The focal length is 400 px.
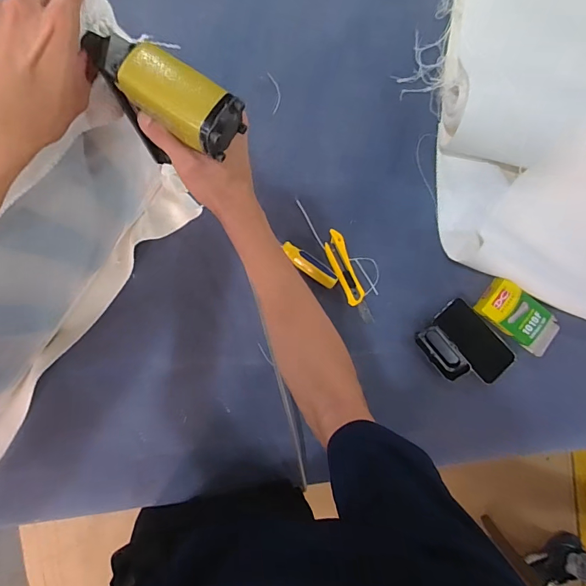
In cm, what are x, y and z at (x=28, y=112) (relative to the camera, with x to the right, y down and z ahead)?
(-18.3, -12.5, 27.8)

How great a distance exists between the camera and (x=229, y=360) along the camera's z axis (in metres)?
0.710

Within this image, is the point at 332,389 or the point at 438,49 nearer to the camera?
the point at 332,389

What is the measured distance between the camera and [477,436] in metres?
0.853

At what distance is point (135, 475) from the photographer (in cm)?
68.5

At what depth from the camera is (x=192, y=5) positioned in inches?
26.94

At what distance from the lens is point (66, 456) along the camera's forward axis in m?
0.677

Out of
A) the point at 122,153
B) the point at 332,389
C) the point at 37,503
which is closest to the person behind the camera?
the point at 332,389

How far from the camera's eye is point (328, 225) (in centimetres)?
71.8

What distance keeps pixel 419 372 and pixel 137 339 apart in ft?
1.662

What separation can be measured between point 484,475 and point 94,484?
156.0 cm

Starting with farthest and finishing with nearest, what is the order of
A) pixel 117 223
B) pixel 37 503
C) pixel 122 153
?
pixel 37 503, pixel 117 223, pixel 122 153

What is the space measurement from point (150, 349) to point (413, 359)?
1.537ft

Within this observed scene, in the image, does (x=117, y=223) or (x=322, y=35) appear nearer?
(x=117, y=223)

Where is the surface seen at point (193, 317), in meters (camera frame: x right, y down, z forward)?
(-0.174, 0.043, 0.703)

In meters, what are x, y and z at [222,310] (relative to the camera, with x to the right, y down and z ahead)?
(-0.123, 0.031, 0.702)

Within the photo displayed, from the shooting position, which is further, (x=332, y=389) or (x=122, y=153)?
(x=122, y=153)

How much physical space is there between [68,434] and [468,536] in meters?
0.636

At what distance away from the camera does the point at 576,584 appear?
53.32 inches

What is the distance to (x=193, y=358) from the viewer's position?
706mm

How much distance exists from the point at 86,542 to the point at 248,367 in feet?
4.056

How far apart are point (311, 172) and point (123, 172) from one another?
1.055 feet

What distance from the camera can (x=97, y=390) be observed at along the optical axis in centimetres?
68.1
